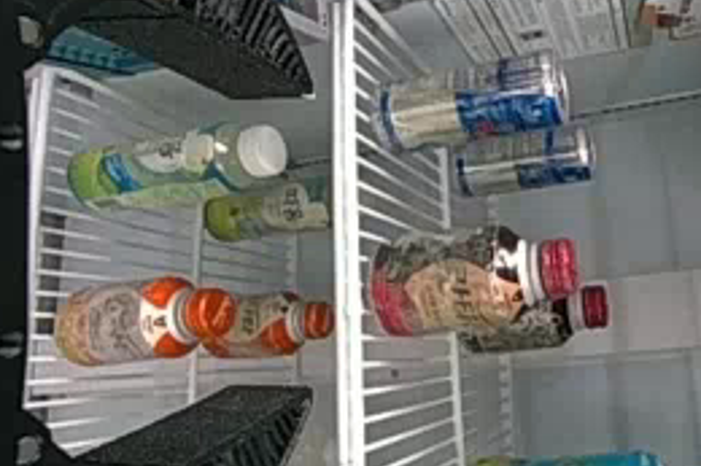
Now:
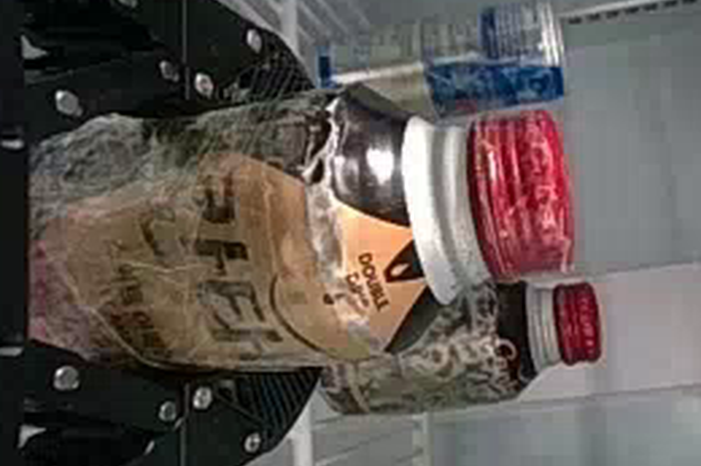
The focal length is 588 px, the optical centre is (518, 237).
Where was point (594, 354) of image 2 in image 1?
[603, 322]
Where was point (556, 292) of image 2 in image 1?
[583, 290]
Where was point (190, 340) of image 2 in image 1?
[446, 308]
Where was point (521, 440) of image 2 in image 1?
[568, 380]
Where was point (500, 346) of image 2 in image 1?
[553, 317]
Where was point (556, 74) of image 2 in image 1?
[586, 170]
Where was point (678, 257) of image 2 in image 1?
[672, 266]
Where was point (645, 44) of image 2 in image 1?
[656, 122]
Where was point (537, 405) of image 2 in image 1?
[579, 358]
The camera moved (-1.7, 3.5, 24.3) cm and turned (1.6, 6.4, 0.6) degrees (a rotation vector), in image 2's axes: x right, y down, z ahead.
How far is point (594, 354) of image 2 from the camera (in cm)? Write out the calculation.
Same point in image 1: (603, 322)
Lens distortion: small
Without the rotation = (603, 322) rotated by (-1.6, -6.4, -0.6) degrees = (538, 337)
Parallax in x = 538 - 594 = -56 px
Pixels from centre = 538 - 518 = 20 px
Depth = (focal length * move right - pixels from centre * move ahead) / parallax = (588 * (-1.7) - 20 * 24.3) / (-56) = (-999.6 - 486) / (-56) = -1485.6 / (-56) = 26.5 cm
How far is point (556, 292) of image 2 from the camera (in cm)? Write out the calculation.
Same point in image 1: (583, 290)
Lens distortion: small
Without the rotation = (583, 290) rotated by (-1.6, -6.4, -0.6) degrees = (518, 306)
Parallax in x = 518 - 556 = -38 px
Pixels from centre = 518 - 518 = 0 px
Depth = (focal length * move right - pixels from centre * move ahead) / parallax = (588 * (-1.7) - 0 * 24.3) / (-38) = (-999.6 - 0) / (-38) = -999.6 / (-38) = 26.3 cm
